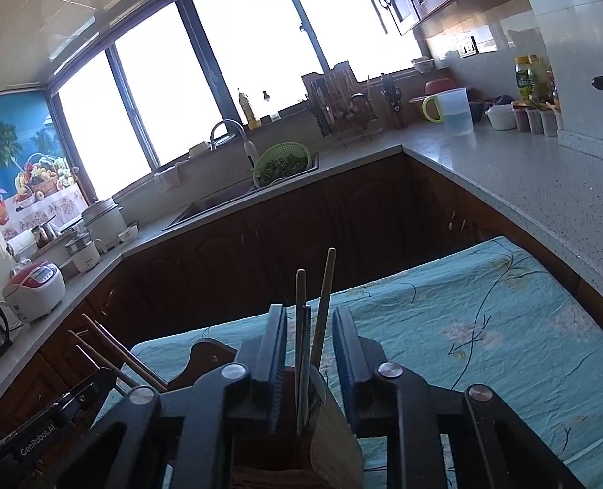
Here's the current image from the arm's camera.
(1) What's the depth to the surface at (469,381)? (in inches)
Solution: 10.4in.
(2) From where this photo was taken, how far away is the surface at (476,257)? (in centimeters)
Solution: 43.0cm.
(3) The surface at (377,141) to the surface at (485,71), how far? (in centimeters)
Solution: 64.4cm.
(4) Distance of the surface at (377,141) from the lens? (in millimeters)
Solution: 1276mm.
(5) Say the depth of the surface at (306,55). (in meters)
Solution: 1.573m.
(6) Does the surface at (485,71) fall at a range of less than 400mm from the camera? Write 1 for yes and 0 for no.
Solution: 0
